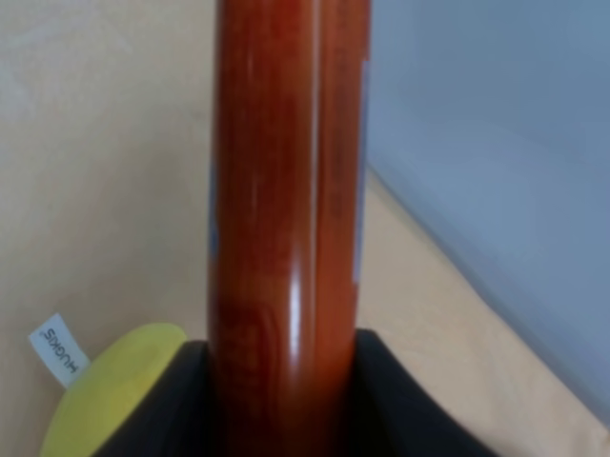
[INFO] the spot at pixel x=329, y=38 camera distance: 9.4 cm
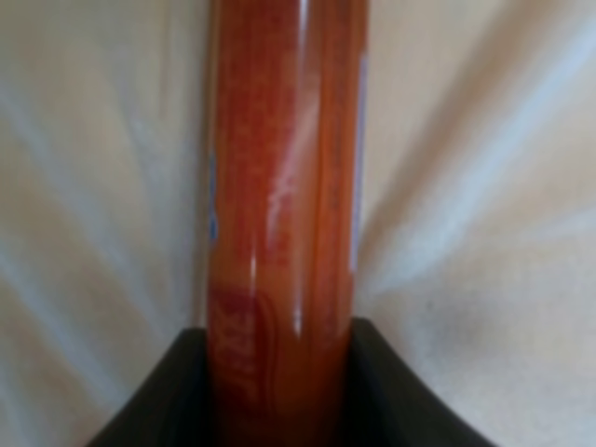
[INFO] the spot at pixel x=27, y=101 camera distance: 13.6 cm
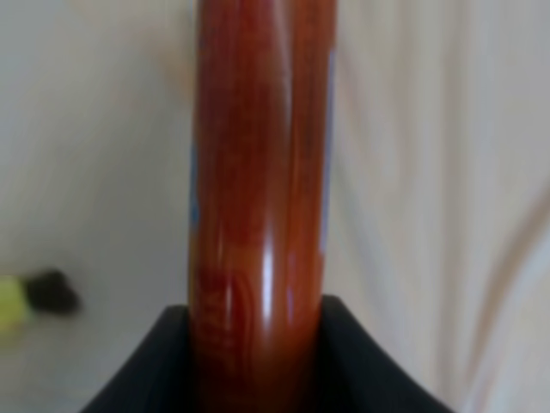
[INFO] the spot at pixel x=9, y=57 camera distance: 34.7 cm
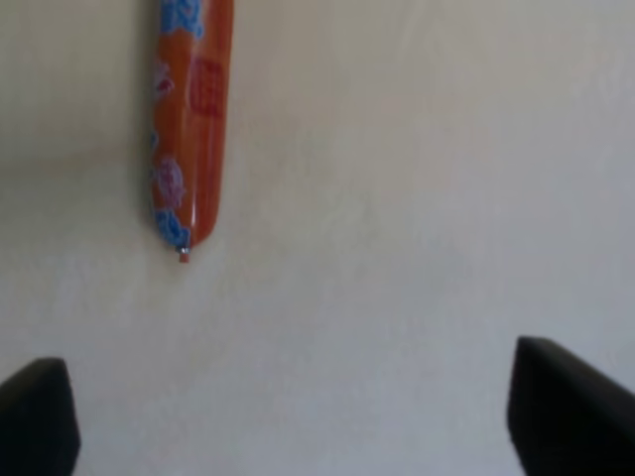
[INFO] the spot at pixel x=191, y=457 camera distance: 27.6 cm
